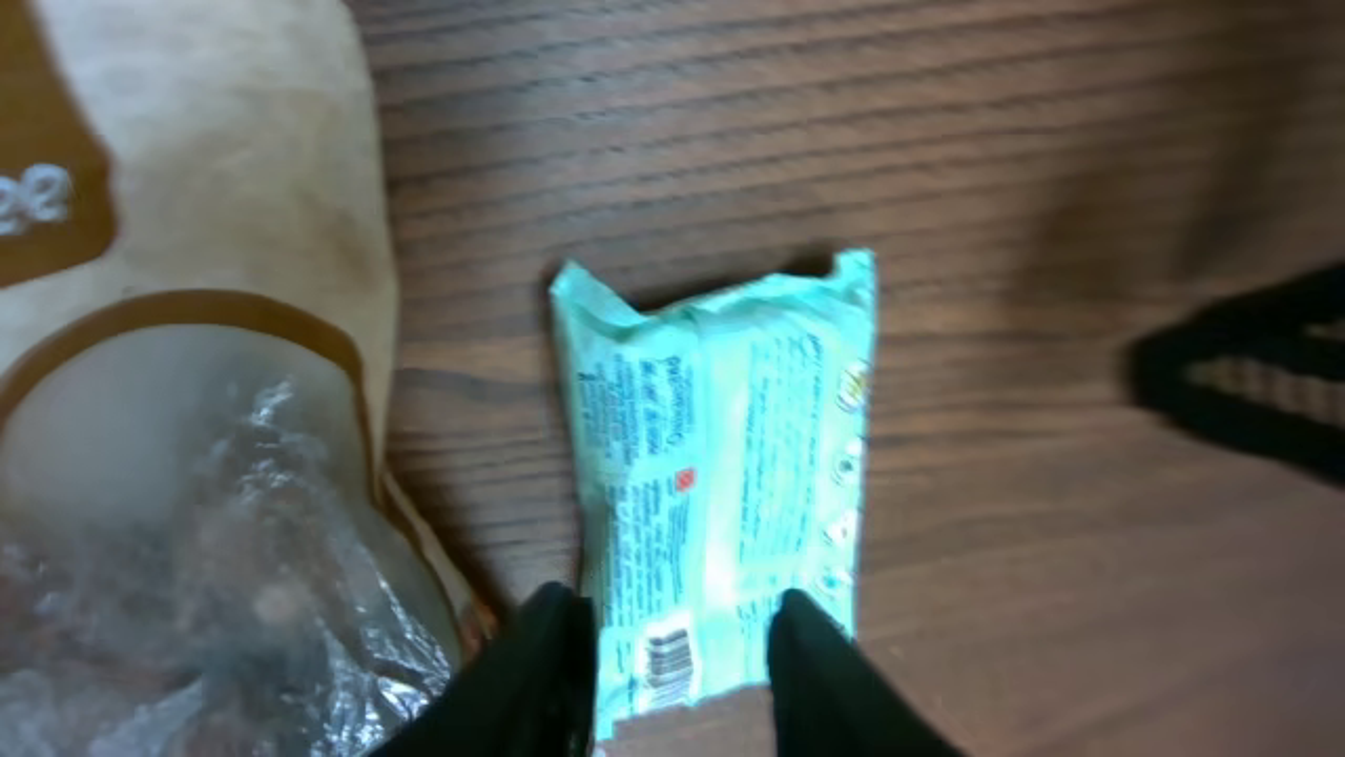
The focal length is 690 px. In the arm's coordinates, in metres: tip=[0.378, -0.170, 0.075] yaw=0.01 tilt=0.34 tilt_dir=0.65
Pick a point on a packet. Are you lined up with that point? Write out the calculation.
Packet: at (717, 385)
Going straight down, the gripper lands at: (598, 471)
Offset right in the picture ≈ 0.026 m
Offset up in the picture ≈ 0.018 m
Picture right, in the arm's axes = (cos(yaw), sin(yaw)) = (cos(0.01), sin(0.01)) = (1.000, 0.010)
Picture up, in the arm's axes = (-sin(yaw), cos(yaw)) = (-0.010, 1.000)
Move = offset right · picture right + offset up · picture up = 0.026 · (1.000, 0.010) + 0.018 · (-0.010, 1.000) = (0.026, 0.018) m
New position = tip + move = (0.378, -0.170) + (0.026, 0.018) = (0.404, -0.152) m
Length of the move = √(0.026² + 0.018²) = 0.032 m
Lined up (within 0.02 m)? 0.032 ≥ 0.02, so no
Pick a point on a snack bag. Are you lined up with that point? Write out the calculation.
Snack bag: at (240, 608)
Going straight down, the gripper lands at: (598, 471)
Offset right in the picture ≈ -0.070 m
Offset up in the picture ≈ -0.018 m
Picture right, in the arm's axes = (cos(yaw), sin(yaw)) = (cos(0.01), sin(0.01)) = (1.000, 0.010)
Picture up, in the arm's axes = (-sin(yaw), cos(yaw)) = (-0.010, 1.000)
Move = offset right · picture right + offset up · picture up = -0.070 · (1.000, 0.010) + (-0.018) · (-0.010, 1.000) = (-0.070, -0.019) m
New position = tip + move = (0.378, -0.170) + (-0.070, -0.019) = (0.308, -0.189) m
Length of the move = √((-0.070)² + (-0.019)²) = 0.073 m
Lined up (within 0.02 m)? 0.073 ≥ 0.02, so no
